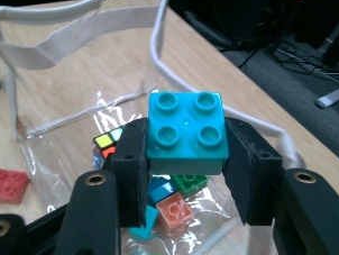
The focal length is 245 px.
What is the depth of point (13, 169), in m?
0.294
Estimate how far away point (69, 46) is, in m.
0.231
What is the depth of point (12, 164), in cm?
29.6
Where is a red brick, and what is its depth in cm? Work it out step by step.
Location: (6, 185)
Edges: (4, 202), (10, 170)
Apparent size = √((10 - 4)² + (202 - 170)²) = 33 px
Physical size ≈ 3.4 cm
Depth = focal length · physical size / apparent size = 245 · 3.4 / 33 = 25.2 cm
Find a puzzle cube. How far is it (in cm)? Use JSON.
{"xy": [105, 142], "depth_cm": 27.1}
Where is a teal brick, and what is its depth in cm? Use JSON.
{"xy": [186, 133], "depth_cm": 9.1}
